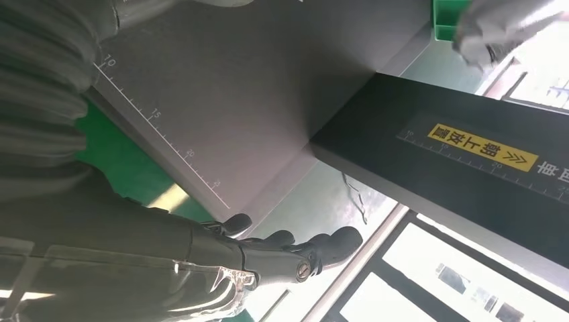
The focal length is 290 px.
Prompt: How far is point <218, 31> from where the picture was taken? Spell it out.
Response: twenty centimetres

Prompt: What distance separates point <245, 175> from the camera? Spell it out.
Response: twenty-eight centimetres

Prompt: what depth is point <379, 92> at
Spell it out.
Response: thirty-two centimetres

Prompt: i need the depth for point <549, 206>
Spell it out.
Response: twenty centimetres

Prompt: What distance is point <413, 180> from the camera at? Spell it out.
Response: twenty-five centimetres

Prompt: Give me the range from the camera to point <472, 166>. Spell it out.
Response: twenty-four centimetres

